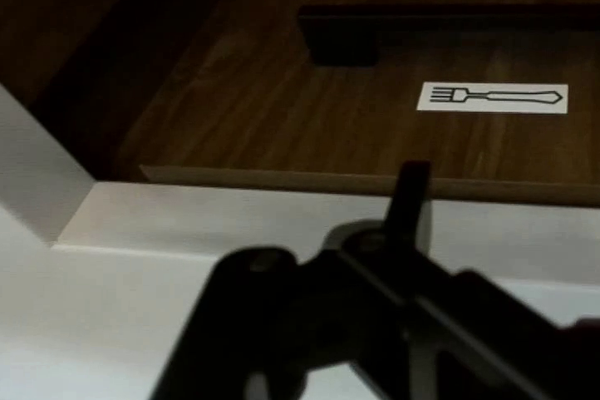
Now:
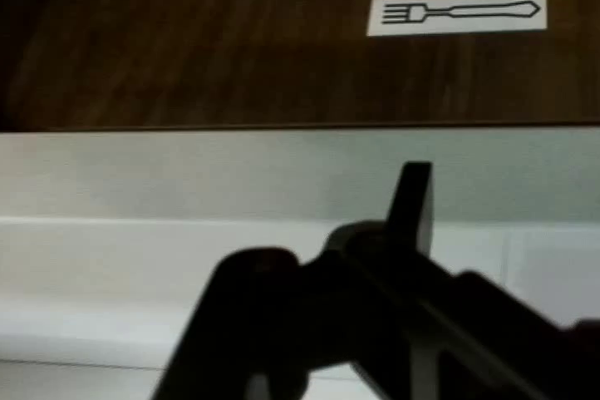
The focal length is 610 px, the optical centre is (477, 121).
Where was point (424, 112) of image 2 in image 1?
[459, 171]
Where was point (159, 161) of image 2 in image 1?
[232, 197]
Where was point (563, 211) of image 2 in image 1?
[573, 256]
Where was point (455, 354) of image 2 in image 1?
on the gripper
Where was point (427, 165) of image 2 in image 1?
on the gripper
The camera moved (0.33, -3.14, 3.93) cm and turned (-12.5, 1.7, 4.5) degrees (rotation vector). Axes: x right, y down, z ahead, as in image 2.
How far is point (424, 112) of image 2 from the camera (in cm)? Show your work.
Same point in image 1: (459, 171)
Lens distortion: small
Without the rotation = (459, 171) rotated by (12.5, -1.7, -4.5) degrees = (439, 39)
Parallax in y = 39 - 112 = -73 px
Pixels from centre = 39 - 121 = -82 px
Depth = (focal length × move down - pixels from centre × move ahead) / parallax = (610 × (-3.14) - (-82) × 3.93) / (-73) = (-1915.4 - (-322.26)) / (-73) = -1593.14 / (-73) = 21.8 cm
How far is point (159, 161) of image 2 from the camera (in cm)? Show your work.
Same point in image 1: (232, 197)
Lens distortion: small
Without the rotation = (232, 197) rotated by (12.5, -1.7, -4.5) degrees = (214, 83)
Parallax in y = 83 - 161 = -78 px
Pixels from centre = 83 - 121 = -38 px
Depth = (focal length × move down - pixels from centre × move ahead) / parallax = (610 × (-3.14) - (-38) × 3.93) / (-78) = (-1915.4 - (-149.34)) / (-78) = -1766.06 / (-78) = 22.6 cm
